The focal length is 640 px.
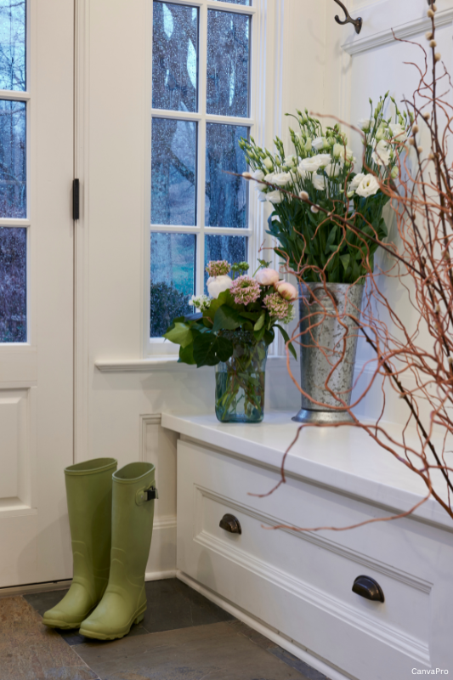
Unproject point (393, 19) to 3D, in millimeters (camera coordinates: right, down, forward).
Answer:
(548, -1056, 2092)

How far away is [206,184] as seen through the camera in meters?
2.36

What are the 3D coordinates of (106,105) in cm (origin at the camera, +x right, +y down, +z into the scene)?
(-40, -79, 214)

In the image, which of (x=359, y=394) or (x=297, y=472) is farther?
(x=359, y=394)

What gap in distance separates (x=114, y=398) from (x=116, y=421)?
80 millimetres

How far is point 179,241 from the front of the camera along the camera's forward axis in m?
2.32

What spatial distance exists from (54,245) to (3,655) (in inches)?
48.3

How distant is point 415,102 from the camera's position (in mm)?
2008

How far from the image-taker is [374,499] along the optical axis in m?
1.40

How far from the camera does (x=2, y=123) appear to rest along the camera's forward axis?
207 cm

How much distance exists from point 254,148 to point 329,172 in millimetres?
303

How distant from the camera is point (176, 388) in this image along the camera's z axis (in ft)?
7.45

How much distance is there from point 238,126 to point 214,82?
0.18 meters

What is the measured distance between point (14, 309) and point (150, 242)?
525 mm

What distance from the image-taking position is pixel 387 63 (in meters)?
2.15

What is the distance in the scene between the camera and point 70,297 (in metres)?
2.14

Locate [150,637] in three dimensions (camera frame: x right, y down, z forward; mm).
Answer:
(-215, 837, 1790)

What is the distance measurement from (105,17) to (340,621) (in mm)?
1972

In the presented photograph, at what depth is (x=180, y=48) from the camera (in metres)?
2.30

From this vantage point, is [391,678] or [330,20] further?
[330,20]

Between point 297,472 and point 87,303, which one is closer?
point 297,472
